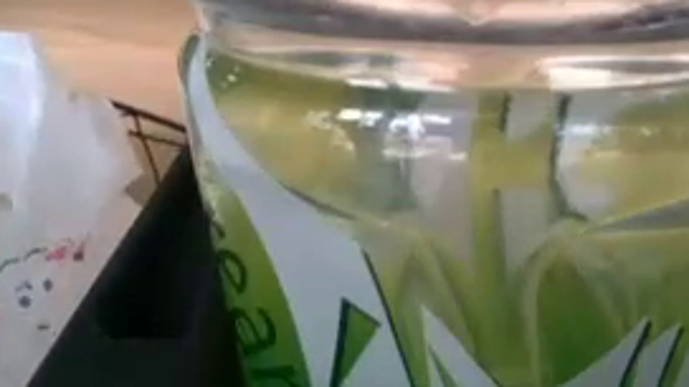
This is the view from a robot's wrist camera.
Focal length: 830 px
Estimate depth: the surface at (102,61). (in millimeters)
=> About 740 mm from the camera.
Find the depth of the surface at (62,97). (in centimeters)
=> Depth: 45.6 cm.
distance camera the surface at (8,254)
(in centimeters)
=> 34.0 cm, roughly.
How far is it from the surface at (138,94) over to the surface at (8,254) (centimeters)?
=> Best guess: 39.7 cm.
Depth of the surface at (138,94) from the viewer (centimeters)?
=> About 71.9 cm.
